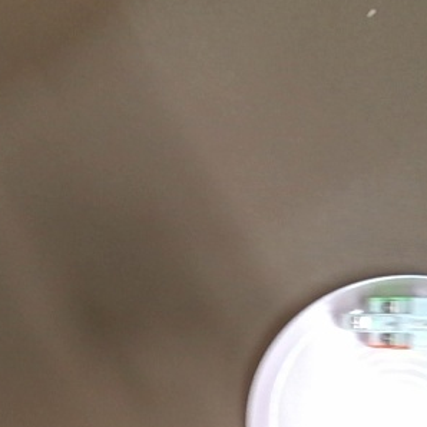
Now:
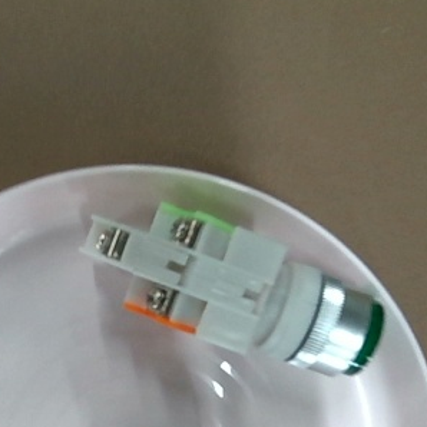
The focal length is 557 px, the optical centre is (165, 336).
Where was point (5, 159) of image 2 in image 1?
[281, 302]
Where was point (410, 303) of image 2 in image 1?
out of view
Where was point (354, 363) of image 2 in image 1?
out of view
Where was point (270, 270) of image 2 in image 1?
out of view
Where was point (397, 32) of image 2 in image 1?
out of view
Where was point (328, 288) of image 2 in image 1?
out of view
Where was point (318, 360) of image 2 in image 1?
out of view
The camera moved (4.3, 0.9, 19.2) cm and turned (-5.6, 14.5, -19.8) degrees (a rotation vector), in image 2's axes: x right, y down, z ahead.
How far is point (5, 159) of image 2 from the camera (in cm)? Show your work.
In image 1: (281, 302)
Lens distortion: small
Without the rotation = (281, 302) rotated by (5.6, -14.5, 19.8) degrees = (155, 266)
Disparity in x = 155 - 5 = 150 px
Pixels from centre = 155 - 165 = -10 px
Depth = (focal length × move right - pixels from centre × move ahead) / disparity = (557 × 4.3 - (-10) × 19.2) / 150 = (2395.1 - (-192)) / 150 = 2587.1 / 150 = 17.2 cm
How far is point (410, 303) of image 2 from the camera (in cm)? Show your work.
In image 1: out of view, so can't triangulate
Depth by eye ≈ 17.7 cm
